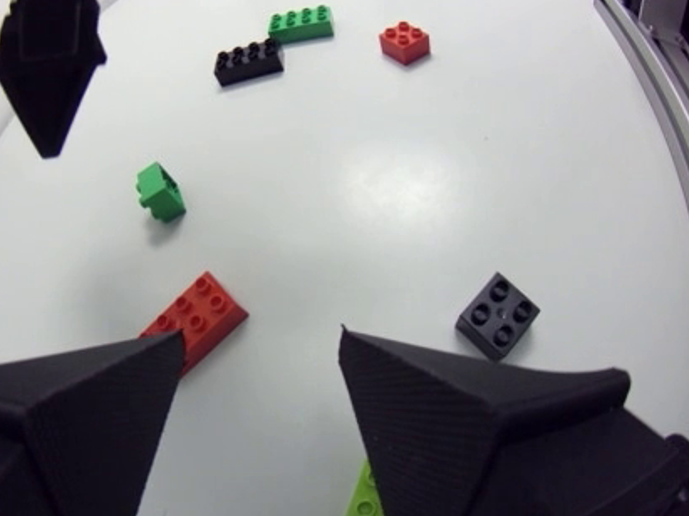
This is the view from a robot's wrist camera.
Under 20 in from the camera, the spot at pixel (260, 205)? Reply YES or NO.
YES

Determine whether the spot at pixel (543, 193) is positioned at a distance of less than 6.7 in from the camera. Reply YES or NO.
NO

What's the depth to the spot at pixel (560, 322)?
7.3 in

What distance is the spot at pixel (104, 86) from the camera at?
15.0 in

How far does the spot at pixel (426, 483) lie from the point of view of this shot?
2.7 in

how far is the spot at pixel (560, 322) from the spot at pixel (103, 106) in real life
19.2 in

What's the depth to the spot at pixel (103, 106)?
14.1 in

